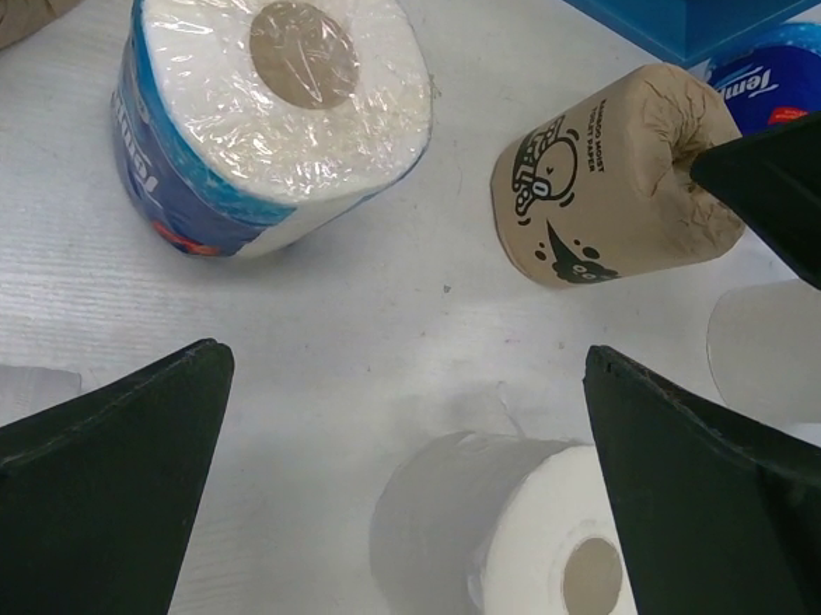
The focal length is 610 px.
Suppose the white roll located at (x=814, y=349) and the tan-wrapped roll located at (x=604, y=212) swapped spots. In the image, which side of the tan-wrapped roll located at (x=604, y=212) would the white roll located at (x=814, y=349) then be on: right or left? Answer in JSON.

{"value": "left"}

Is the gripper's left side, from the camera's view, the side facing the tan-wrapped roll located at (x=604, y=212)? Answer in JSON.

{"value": "no"}

